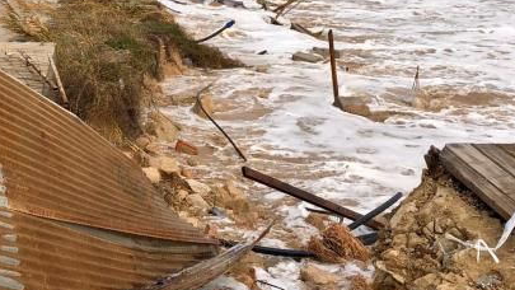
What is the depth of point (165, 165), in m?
6.797
